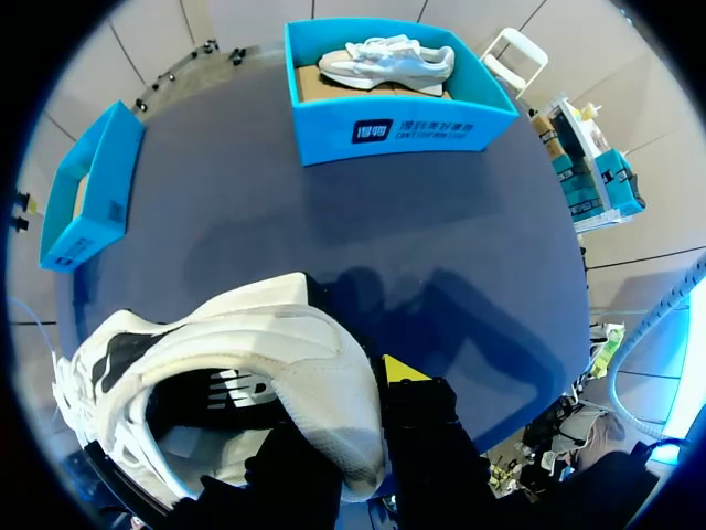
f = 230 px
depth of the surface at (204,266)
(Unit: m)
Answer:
0.303 metres.
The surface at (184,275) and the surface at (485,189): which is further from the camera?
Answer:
The surface at (485,189).
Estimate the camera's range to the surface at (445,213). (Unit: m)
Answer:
0.379 metres.
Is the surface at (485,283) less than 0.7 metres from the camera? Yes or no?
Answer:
Yes.
